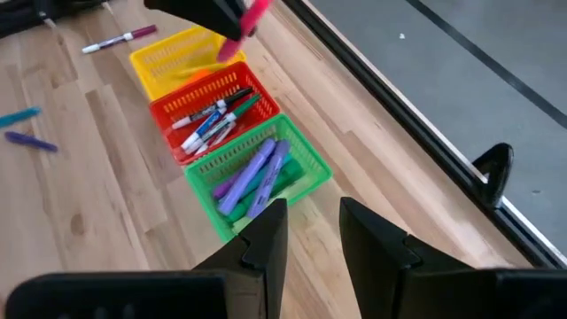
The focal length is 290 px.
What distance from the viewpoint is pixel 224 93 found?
1.484ft

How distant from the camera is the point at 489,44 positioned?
5.629 feet

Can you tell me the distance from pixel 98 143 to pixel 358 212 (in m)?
0.47

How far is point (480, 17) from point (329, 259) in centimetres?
215.6

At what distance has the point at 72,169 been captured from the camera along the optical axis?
41.8 cm

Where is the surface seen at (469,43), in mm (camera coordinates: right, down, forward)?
(1094, -699, 1720)

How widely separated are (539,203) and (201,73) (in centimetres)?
153.4

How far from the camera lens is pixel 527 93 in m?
1.55

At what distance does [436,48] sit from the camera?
1701 mm

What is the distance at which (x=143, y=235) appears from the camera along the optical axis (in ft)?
1.23

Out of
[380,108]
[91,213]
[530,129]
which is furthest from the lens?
[530,129]

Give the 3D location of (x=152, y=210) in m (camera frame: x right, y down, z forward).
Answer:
(-0.186, 0.070, 0.390)

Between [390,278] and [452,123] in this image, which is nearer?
[390,278]

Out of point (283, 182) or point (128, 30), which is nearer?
point (283, 182)

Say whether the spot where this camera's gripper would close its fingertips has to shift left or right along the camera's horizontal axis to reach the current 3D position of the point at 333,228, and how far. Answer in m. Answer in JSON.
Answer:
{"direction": "right", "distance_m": 0.049}

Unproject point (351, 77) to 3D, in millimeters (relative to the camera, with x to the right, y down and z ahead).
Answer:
(108, -140, 491)

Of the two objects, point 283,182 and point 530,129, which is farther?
point 530,129

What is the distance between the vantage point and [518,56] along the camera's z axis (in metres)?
1.67

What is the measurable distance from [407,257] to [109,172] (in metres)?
0.46

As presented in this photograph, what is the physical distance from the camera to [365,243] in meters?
0.08

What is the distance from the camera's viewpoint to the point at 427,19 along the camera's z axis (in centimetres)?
181.9

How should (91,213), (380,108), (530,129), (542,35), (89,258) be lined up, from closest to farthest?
1. (89,258)
2. (91,213)
3. (380,108)
4. (530,129)
5. (542,35)

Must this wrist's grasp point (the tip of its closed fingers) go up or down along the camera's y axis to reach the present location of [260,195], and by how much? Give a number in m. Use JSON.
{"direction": "down", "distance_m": 0.027}

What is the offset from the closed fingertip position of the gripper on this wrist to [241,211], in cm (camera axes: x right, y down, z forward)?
(-7.1, 4.8, 25.6)

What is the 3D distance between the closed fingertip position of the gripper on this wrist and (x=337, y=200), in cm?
29.3

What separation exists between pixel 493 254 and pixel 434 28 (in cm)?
182.3

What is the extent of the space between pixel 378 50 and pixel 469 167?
146.8 centimetres
